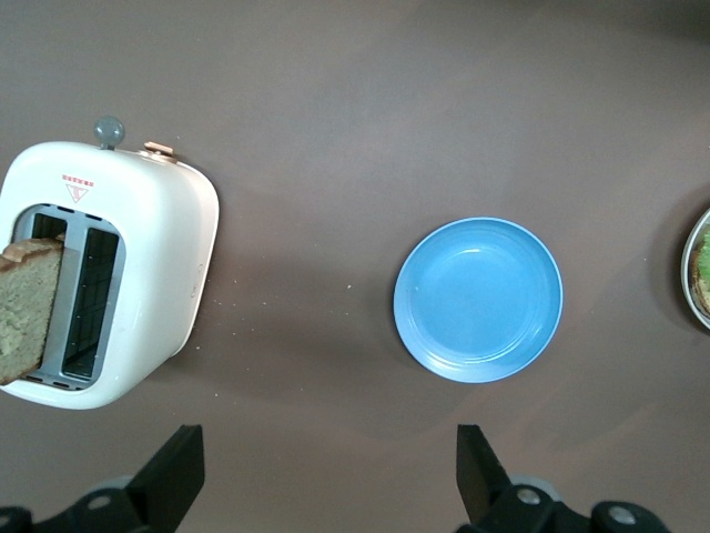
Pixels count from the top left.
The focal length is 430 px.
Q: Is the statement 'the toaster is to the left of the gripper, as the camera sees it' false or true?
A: True.
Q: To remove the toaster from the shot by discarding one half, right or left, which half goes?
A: Left.
